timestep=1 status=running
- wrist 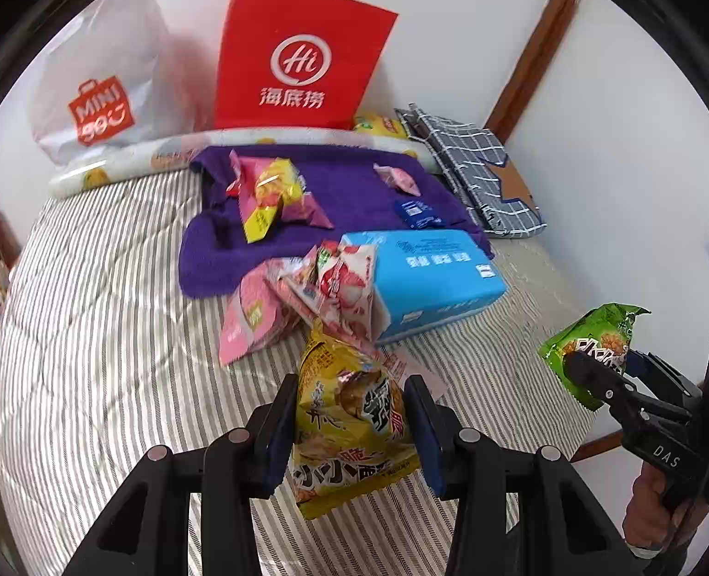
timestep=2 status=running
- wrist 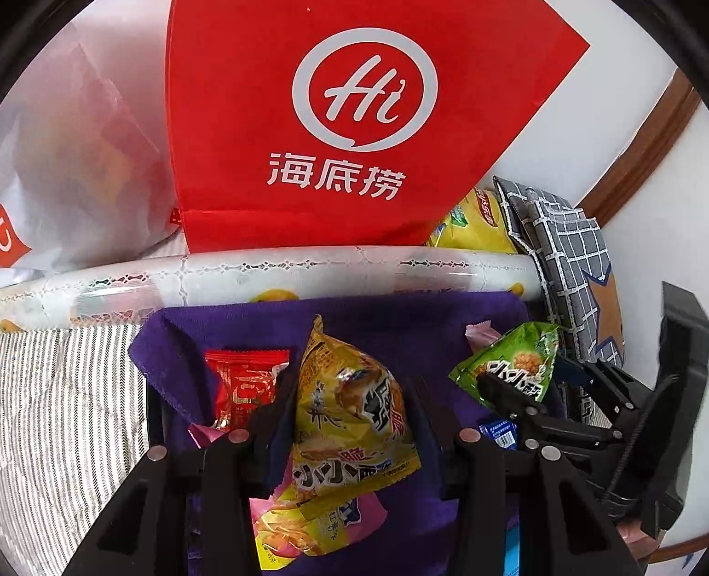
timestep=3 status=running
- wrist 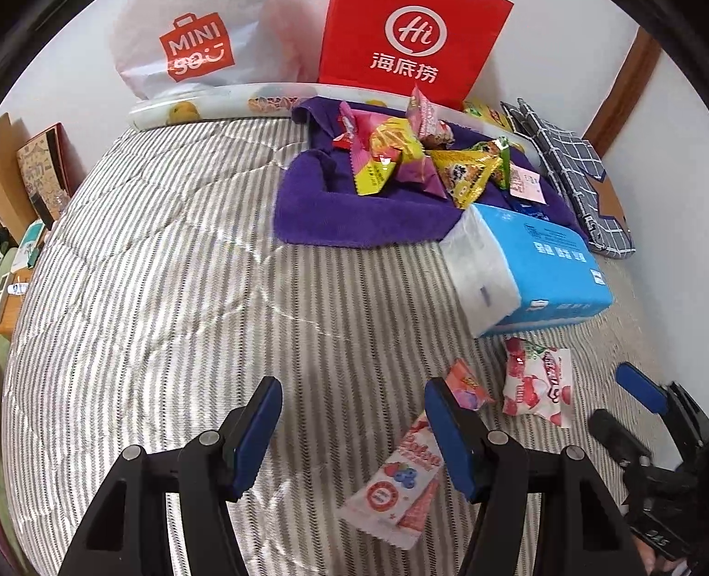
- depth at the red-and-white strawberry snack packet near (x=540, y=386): 17 cm
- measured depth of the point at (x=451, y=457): 7 cm
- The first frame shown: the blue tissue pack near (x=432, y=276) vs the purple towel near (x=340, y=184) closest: The blue tissue pack
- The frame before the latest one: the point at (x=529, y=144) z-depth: 31 cm
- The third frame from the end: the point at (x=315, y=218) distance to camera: 28 cm
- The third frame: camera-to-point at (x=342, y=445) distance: 13 cm
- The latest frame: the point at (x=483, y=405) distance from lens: 16 cm
